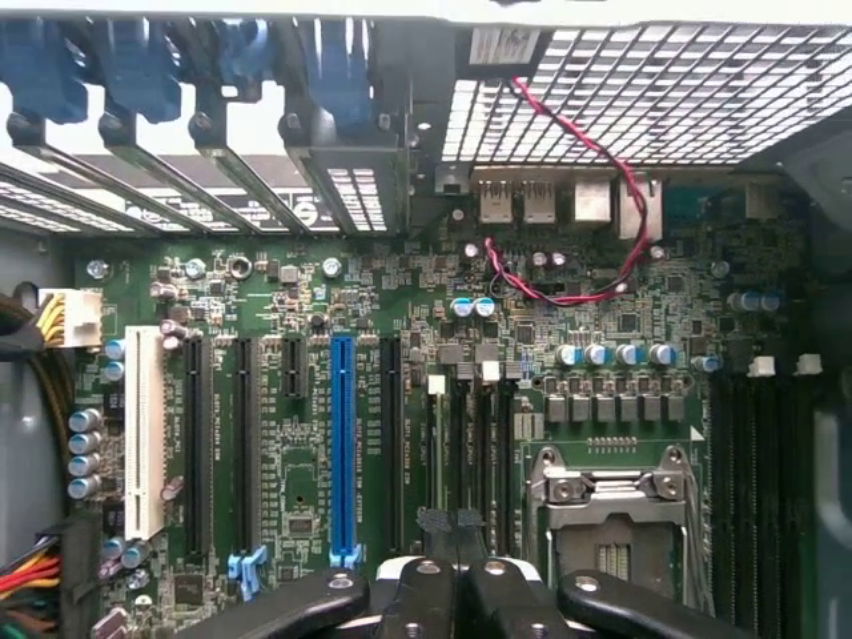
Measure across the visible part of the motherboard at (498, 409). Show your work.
Actual size ≈ 30.2 cm
Edge pixels: (81, 417), (780, 404)
Size in pixels = √((780 - 81)² + (417 - 404)²) = 699 px
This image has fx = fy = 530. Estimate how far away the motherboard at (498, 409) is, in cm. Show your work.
Distance = focal length · actual size / size in pixels = 530 · 30.2 / 699 = 22.9 cm
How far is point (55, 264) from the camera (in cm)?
22.2
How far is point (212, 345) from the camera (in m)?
0.227
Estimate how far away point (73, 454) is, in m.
0.222
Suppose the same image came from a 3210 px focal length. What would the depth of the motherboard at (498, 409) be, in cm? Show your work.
Distance = focal length · actual size / size in pixels = 3210 · 30.2 / 699 = 138.7 cm
